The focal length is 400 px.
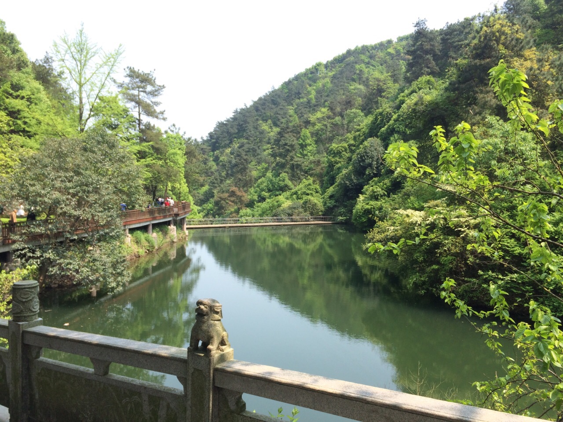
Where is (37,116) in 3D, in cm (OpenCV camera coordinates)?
(-1107, -428, 1827)

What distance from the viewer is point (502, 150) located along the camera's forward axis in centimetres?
1215

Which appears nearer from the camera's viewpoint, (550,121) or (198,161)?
(550,121)

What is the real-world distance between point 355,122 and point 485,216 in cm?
5586

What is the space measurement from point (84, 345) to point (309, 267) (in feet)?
59.8

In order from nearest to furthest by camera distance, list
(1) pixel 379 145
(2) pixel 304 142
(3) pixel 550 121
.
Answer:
(3) pixel 550 121
(1) pixel 379 145
(2) pixel 304 142

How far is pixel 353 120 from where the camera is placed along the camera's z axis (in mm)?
58562

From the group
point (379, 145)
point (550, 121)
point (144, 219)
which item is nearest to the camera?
point (550, 121)

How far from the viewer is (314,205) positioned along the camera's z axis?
46.2 meters

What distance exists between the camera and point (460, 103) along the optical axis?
23.7 meters

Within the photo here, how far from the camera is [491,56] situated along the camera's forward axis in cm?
2262

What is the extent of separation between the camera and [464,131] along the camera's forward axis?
3.08 m

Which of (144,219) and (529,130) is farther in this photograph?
(144,219)

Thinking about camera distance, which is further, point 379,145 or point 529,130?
point 379,145

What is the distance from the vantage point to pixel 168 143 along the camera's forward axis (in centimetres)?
3822

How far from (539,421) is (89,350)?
9.81 feet

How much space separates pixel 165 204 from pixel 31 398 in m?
26.3

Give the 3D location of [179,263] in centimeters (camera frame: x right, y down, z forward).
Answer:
(-556, 287, 2202)

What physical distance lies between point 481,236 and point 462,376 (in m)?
6.68

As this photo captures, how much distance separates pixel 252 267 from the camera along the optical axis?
2148 centimetres

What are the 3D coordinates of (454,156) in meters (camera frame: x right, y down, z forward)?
(1.36, -0.43, 3.19)

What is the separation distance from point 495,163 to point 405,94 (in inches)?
1564

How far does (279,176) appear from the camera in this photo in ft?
183
